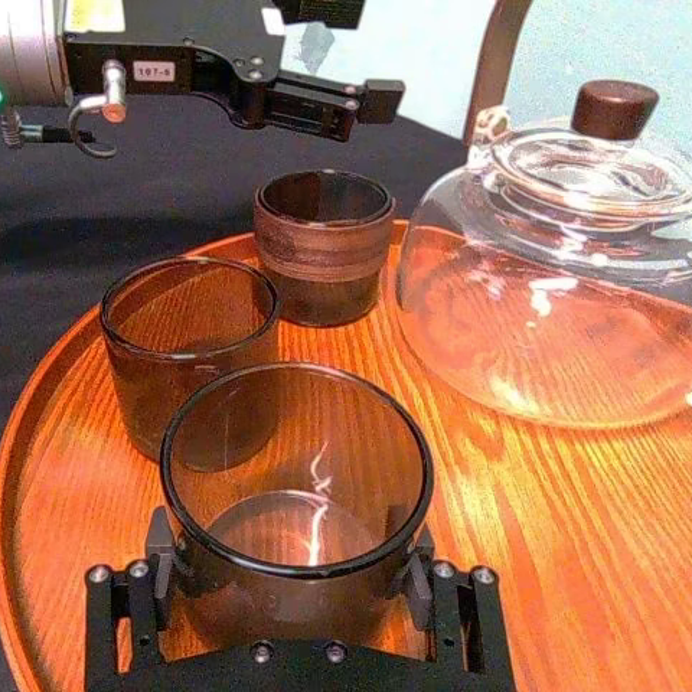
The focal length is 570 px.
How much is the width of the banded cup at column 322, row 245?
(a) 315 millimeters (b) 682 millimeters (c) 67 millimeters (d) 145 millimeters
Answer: c
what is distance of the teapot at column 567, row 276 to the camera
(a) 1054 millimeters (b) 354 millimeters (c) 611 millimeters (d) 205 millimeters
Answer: d
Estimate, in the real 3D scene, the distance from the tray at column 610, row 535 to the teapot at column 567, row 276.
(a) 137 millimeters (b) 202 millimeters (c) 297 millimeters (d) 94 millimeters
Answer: d
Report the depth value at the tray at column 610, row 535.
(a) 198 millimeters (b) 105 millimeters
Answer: a
